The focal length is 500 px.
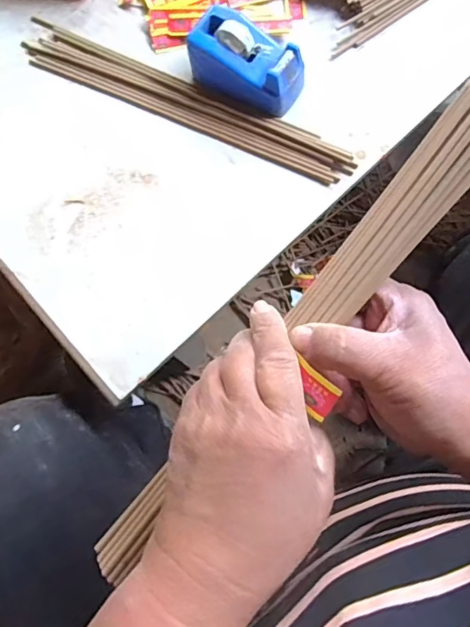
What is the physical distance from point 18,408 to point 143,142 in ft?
0.795

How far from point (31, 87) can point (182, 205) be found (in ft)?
0.632

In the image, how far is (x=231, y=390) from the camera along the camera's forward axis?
0.245 m

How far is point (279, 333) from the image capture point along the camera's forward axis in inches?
9.99

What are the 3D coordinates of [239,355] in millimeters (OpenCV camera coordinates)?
(3, 19, 256)

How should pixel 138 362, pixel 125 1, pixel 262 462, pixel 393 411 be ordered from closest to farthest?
pixel 262 462, pixel 393 411, pixel 138 362, pixel 125 1

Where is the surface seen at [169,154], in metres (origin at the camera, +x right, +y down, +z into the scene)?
(-0.057, -0.144, 0.442)

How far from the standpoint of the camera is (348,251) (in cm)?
25.5

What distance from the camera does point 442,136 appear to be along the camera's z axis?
0.775 ft

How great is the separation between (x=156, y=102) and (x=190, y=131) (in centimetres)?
4.4

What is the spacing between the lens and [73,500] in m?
0.382

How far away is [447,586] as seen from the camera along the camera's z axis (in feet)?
0.696

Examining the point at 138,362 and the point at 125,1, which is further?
the point at 125,1

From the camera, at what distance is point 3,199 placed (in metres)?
0.448

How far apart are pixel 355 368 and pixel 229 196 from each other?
0.242 meters

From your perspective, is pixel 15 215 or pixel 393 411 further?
pixel 15 215

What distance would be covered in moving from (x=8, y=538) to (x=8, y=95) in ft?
1.225

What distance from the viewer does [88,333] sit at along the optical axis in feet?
1.373

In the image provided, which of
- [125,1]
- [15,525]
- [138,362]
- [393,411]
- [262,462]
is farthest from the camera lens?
[125,1]

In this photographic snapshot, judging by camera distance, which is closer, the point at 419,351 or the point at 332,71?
the point at 419,351

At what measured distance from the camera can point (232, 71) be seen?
41.1 centimetres

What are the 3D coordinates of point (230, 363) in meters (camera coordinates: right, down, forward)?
(-0.001, 0.023, 0.256)

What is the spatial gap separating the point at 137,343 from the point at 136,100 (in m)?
0.221
